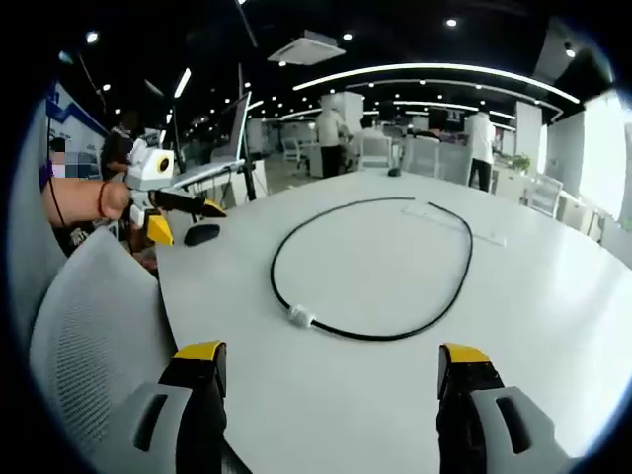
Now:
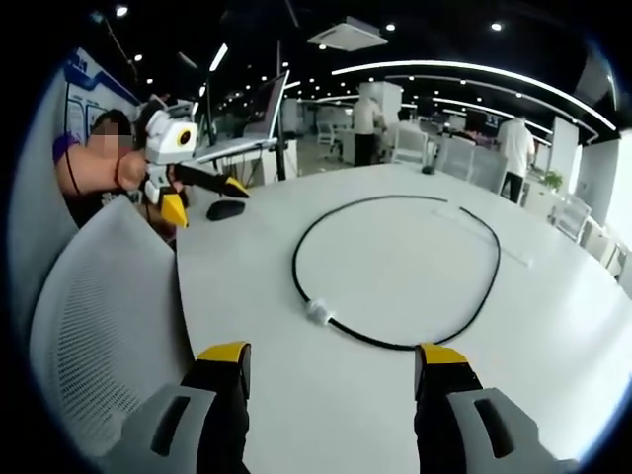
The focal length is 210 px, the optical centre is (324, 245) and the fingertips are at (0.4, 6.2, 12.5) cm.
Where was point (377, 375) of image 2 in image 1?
[364, 367]
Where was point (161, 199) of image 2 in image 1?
[146, 221]
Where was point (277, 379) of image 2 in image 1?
[268, 383]
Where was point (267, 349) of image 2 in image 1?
[254, 356]
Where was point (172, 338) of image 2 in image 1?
[164, 360]
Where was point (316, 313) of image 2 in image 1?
[297, 317]
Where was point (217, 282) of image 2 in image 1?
[201, 302]
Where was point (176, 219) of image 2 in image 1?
[162, 239]
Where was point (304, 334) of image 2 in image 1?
[288, 338]
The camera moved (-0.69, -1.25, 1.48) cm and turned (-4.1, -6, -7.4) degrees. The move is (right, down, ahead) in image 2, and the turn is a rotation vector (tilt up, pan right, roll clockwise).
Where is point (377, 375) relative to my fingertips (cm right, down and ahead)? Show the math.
In image 1: (364, 367)
Lens distortion: too large to triangulate
Estimated depth ≈ 17.4 cm
Right of the camera ≈ 5.3 cm
Down from the camera ≈ 12.8 cm
Offset = (right, down, depth) - fingertips = (5.3, 12.8, 17.4) - (0.4, 6.2, 12.5) = (4.9, 6.6, 4.9) cm
Between the fingers? no
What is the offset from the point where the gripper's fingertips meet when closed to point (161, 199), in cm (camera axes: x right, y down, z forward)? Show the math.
In image 1: (146, 221)
Lens distortion: too large to triangulate
Estimated depth ≈ 18.9 cm
Right of the camera ≈ -19.3 cm
Down from the camera ≈ -5.4 cm
Offset = (right, down, depth) - fingertips = (-19.3, -5.4, 18.9) - (0.4, 6.2, 12.5) = (-19.7, -11.6, 6.4) cm
Between the fingers? no
